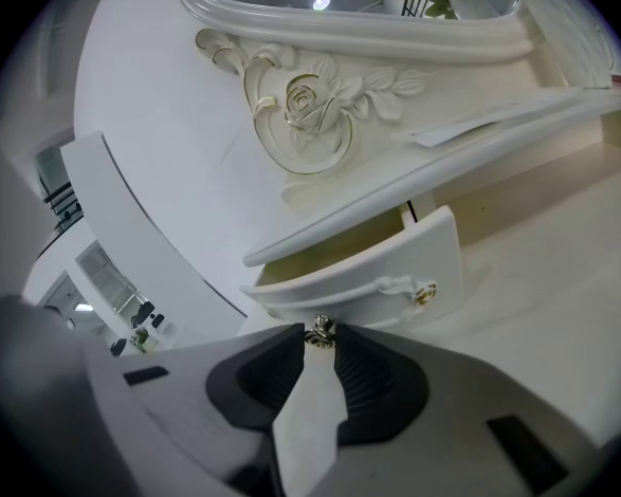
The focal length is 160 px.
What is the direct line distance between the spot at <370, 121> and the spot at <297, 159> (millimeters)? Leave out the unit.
100
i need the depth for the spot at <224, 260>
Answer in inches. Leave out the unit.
19.6
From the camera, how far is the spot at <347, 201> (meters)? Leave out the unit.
0.082
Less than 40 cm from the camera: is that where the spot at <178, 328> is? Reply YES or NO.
NO
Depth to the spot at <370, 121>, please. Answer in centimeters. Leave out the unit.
14.1
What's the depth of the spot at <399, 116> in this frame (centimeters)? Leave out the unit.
12.7
